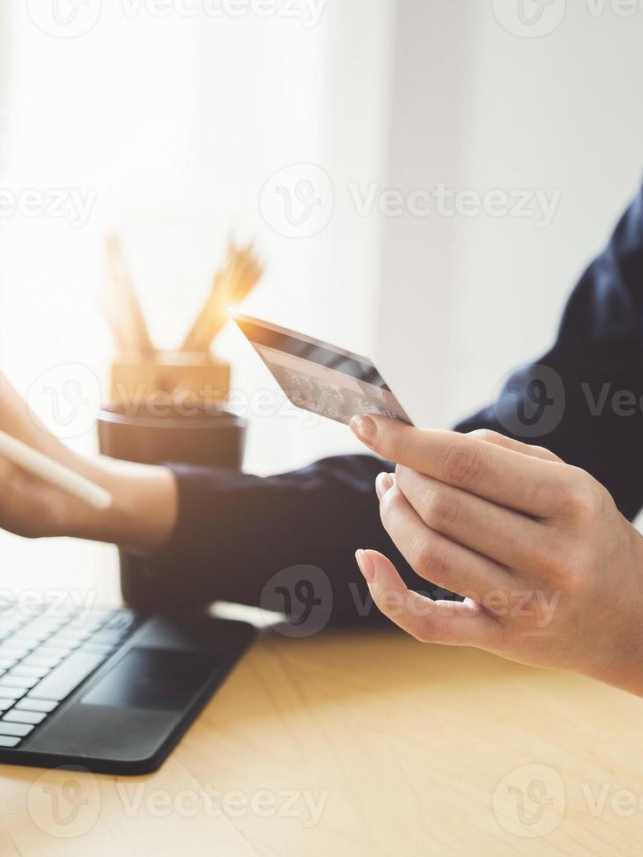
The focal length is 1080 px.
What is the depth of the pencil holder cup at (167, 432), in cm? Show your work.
Edge pixels: (171, 353), (171, 610)
Actual size ≈ 20.6 cm
Size in pixels = 610 - 353 = 257 px
Distance = focal length × actual size / size in pixels = 1080 × 20.6 / 257 = 86.6 cm
